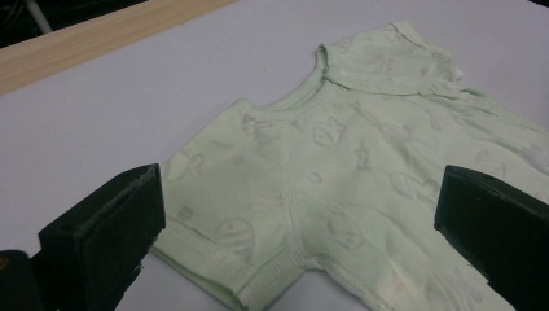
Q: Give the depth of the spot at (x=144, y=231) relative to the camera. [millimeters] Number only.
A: 76
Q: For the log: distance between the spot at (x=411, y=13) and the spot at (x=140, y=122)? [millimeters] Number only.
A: 322
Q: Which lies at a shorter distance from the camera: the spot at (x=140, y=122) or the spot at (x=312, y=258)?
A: spot at (x=312, y=258)
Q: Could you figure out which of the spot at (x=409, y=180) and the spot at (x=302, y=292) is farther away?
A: spot at (x=409, y=180)
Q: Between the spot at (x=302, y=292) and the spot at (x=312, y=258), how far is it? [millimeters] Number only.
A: 17
